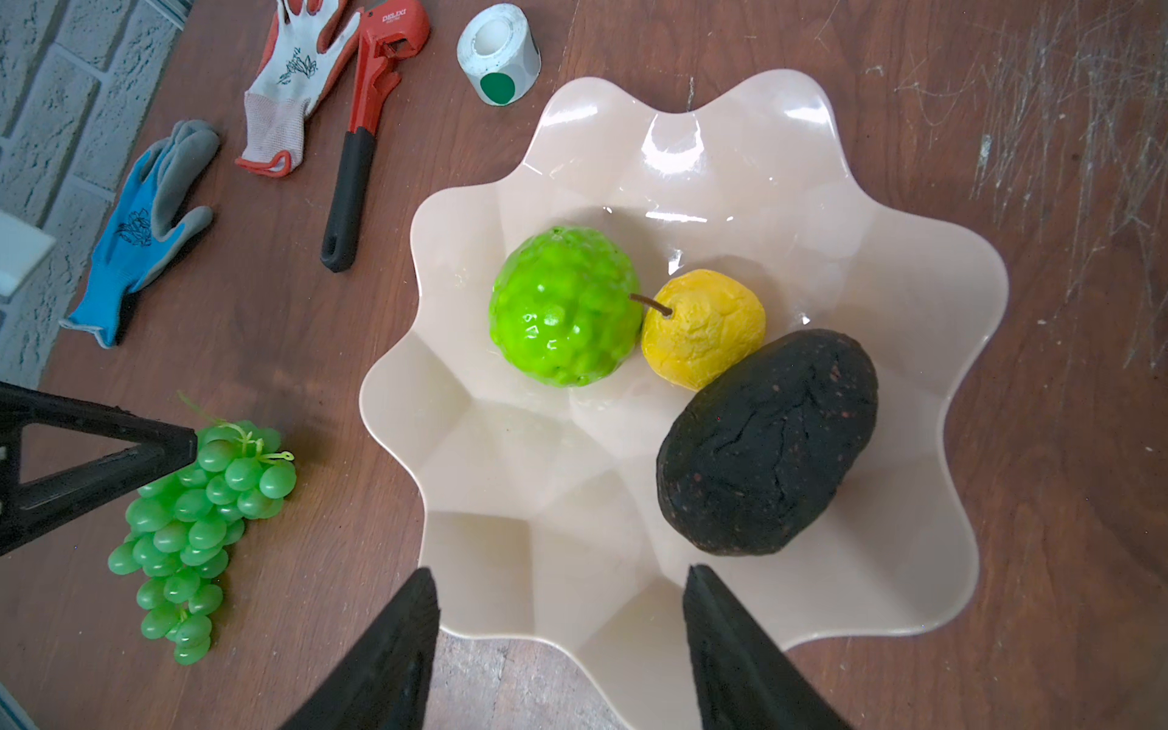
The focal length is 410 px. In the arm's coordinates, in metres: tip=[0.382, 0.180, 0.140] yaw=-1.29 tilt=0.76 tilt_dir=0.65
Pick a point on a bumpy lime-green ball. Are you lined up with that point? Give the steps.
Bumpy lime-green ball: pixel (566, 315)
Where the gripper would land if lowered vertically: (633, 522)
Gap right in the picture ≈ -0.015 m
Gap up in the picture ≈ 0.082 m
Picture right, in the arm's axes = (cos(yaw), sin(yaw)) = (cos(-1.29), sin(-1.29)) = (0.277, -0.961)
Picture up, in the arm's axes = (-sin(yaw), cos(yaw)) = (0.961, 0.277)
Move = gap right * picture right + gap up * picture up = -0.015 * (0.277, -0.961) + 0.082 * (0.961, 0.277) = (0.075, 0.037) m
Goal = tip + move = (0.382, 0.180) + (0.075, 0.037) = (0.457, 0.217) m
Distance to move = sqrt(0.075^2 + 0.037^2) = 0.084 m
Lined up (within 0.02 m)? 0.084 >= 0.02, so no
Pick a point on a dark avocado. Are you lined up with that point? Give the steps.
Dark avocado: pixel (768, 437)
Where the gripper would land if lowered vertically: (633, 522)
Gap right in the picture ≈ 0.056 m
Gap up in the picture ≈ 0.034 m
Picture right, in the arm's axes = (cos(yaw), sin(yaw)) = (cos(-1.29), sin(-1.29)) = (0.277, -0.961)
Picture up, in the arm's axes = (-sin(yaw), cos(yaw)) = (0.961, 0.277)
Move = gap right * picture right + gap up * picture up = 0.056 * (0.277, -0.961) + 0.034 * (0.961, 0.277) = (0.048, -0.044) m
Goal = tip + move = (0.382, 0.180) + (0.048, -0.044) = (0.430, 0.136) m
Distance to move = sqrt(0.048^2 + (-0.044)^2) = 0.065 m
Lined up (within 0.02 m)? 0.065 >= 0.02, so no
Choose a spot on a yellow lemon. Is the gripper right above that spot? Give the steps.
Yellow lemon: pixel (712, 330)
Where the gripper would land if lowered vertically: (633, 522)
Gap right in the picture ≈ 0.042 m
Gap up in the picture ≈ 0.075 m
Picture right, in the arm's axes = (cos(yaw), sin(yaw)) = (cos(-1.29), sin(-1.29)) = (0.277, -0.961)
Picture up, in the arm's axes = (-sin(yaw), cos(yaw)) = (0.961, 0.277)
Move = gap right * picture right + gap up * picture up = 0.042 * (0.277, -0.961) + 0.075 * (0.961, 0.277) = (0.084, -0.020) m
Goal = tip + move = (0.382, 0.180) + (0.084, -0.020) = (0.466, 0.160) m
Distance to move = sqrt(0.084^2 + (-0.020)^2) = 0.086 m
Lined up (within 0.02 m)? 0.086 >= 0.02, so no
